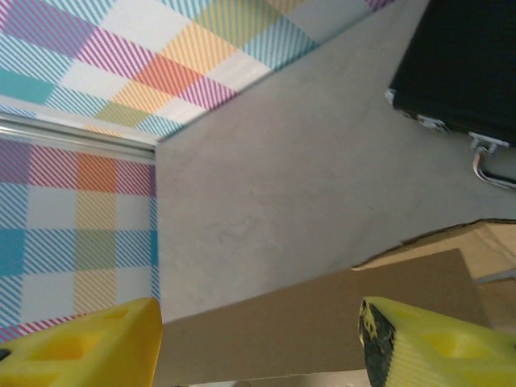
1. How much should the hand move in the plane at right angles to the fingers to point right at the black hard case @ (468,64)?
18.7 centimetres to the right; 5.3 centimetres up.
2. Suppose you drive the end effector forward by 30 centimetres. Would you still come up short of the black hard case @ (468,64)? Answer yes or no.
No.
3. What is the remaining forward travel for the fingers to reach the metal handle @ (492,165)?
About 22.5 centimetres.
4. lateral offset of the metal handle @ (492,165) from the gripper fingers?
23.3 centimetres to the right.
